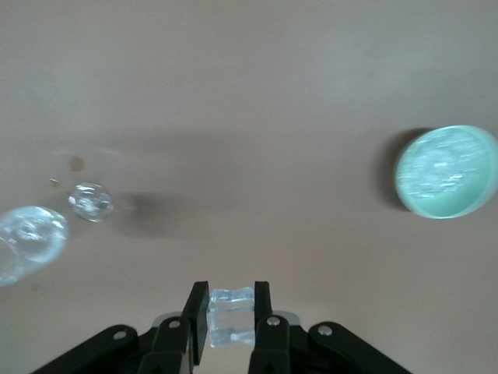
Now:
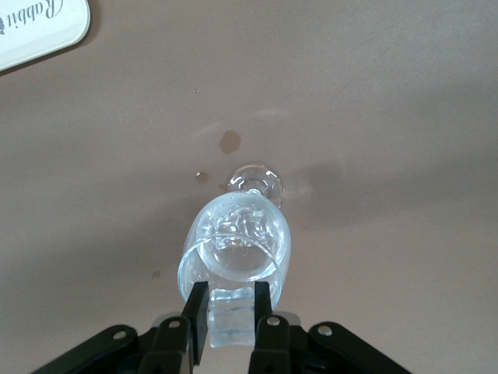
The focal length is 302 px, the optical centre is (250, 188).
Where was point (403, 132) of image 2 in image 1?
[195, 183]
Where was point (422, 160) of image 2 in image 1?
[207, 204]
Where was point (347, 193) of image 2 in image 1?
[156, 216]
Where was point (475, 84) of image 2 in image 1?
[242, 163]
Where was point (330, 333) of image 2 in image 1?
on the gripper
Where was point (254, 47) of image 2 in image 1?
[99, 104]
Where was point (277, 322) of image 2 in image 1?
on the gripper
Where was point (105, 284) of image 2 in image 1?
out of view
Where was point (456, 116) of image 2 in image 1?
[230, 180]
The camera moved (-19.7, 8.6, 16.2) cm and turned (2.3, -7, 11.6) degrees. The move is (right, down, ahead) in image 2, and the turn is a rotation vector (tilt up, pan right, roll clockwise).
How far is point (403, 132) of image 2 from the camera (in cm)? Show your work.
In image 1: (195, 183)
Lens distortion: small
Without the rotation = (195, 183) rotated by (-2.3, 7, -11.6) degrees = (234, 202)
Parallax in x = 234 − 403 = -169 px
Pixels from centre = 234 − 250 = -16 px
Depth = (focal length × move right − pixels from centre × move ahead) / parallax = (302 × (-19.7) − (-16) × 16.2) / (-169) = (-5949.4 − (-259.2)) / (-169) = -5690.2 / (-169) = 33.7 cm
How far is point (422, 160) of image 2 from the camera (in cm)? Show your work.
In image 1: (207, 204)
Lens distortion: small
Without the rotation = (207, 204) rotated by (-2.3, 7, -11.6) degrees = (249, 220)
Parallax in x = 249 − 422 = -173 px
Pixels from centre = 249 − 250 = -1 px
Depth = (focal length × move right − pixels from centre × move ahead) / parallax = (302 × (-19.7) − (-1) × 16.2) / (-173) = (-5949.4 − (-16.2)) / (-173) = -5933.2 / (-173) = 34.3 cm
